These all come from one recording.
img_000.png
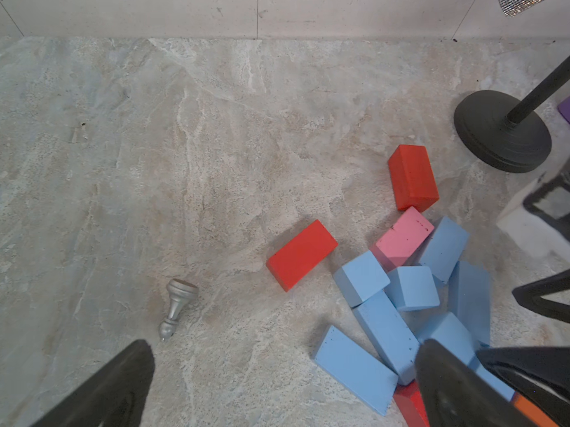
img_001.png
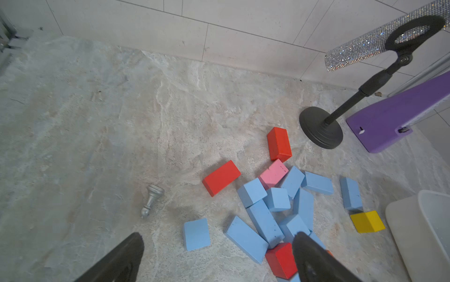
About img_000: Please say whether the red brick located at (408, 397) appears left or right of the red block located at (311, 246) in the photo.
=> Right.
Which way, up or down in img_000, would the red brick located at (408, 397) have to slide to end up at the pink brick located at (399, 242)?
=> Up.
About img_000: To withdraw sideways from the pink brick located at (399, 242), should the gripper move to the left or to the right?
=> Left.
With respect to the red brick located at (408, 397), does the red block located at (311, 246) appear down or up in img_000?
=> Up.
